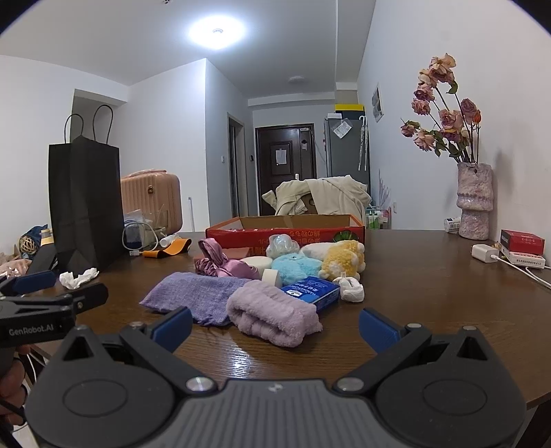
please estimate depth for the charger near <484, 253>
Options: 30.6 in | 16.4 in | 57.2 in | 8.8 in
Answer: 16.4 in
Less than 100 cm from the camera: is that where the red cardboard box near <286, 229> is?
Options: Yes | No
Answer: Yes
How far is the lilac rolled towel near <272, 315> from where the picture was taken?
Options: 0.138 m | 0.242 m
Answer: 0.242 m
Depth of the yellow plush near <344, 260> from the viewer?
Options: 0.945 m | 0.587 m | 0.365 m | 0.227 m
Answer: 0.365 m
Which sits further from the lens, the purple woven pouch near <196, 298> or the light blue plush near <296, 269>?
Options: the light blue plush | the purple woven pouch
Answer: the light blue plush
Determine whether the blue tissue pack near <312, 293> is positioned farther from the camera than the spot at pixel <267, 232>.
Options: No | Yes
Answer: No
